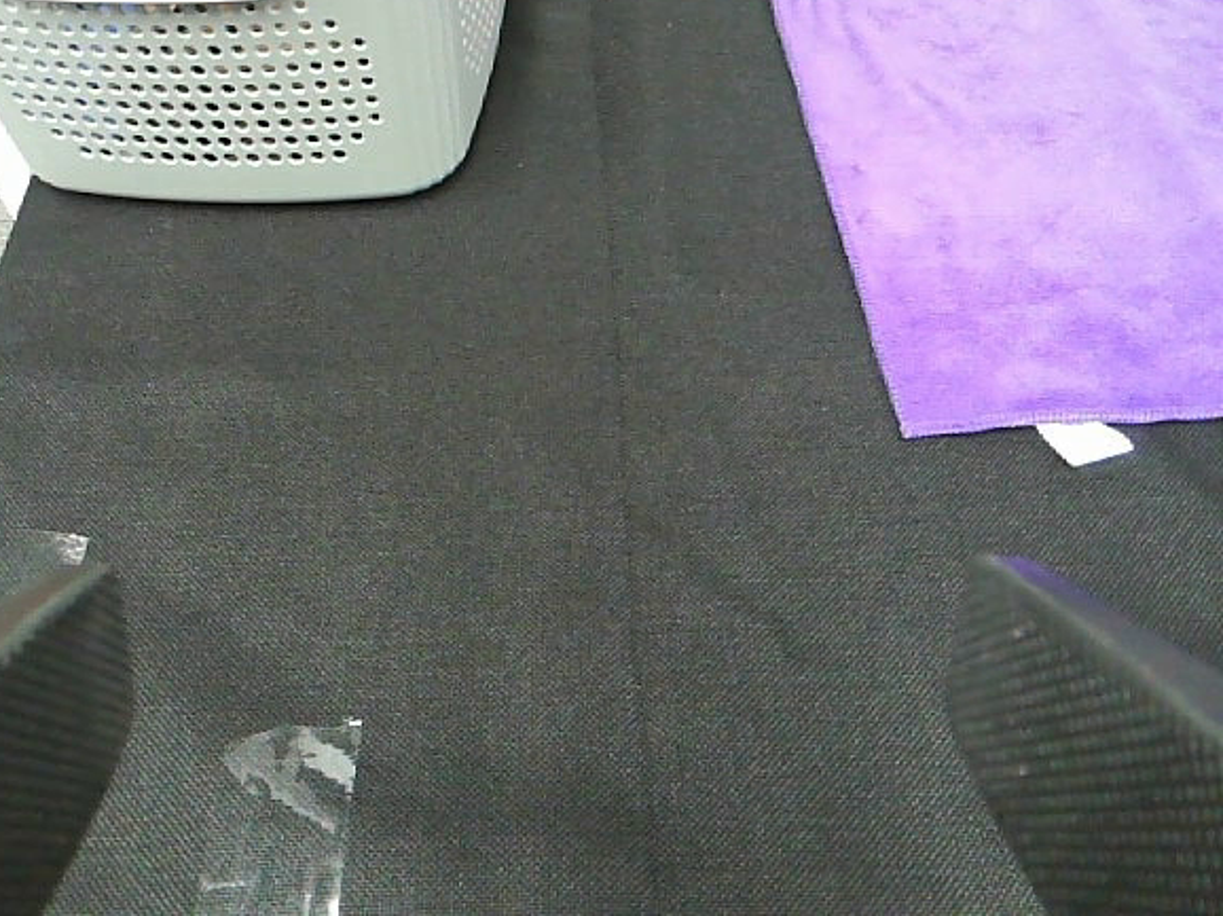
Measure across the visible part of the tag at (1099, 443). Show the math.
Actual size: about 3.3 cm
Opposite edges: (1049, 445), (1133, 442)
Size in pixels = sqrt((1133 - 1049)^2 + (445 - 442)^2) = 84 px
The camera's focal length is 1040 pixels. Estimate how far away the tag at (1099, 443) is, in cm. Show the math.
Distance from the camera = focal length * actual size / size in pixels = 1040 * 3.3 / 84 = 40.9 cm
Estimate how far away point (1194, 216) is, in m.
0.490
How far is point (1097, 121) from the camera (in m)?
0.534
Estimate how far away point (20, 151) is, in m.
0.464
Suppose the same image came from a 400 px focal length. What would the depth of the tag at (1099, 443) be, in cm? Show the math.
Distance from the camera = focal length * actual size / size in pixels = 400 * 3.3 / 84 = 15.7 cm
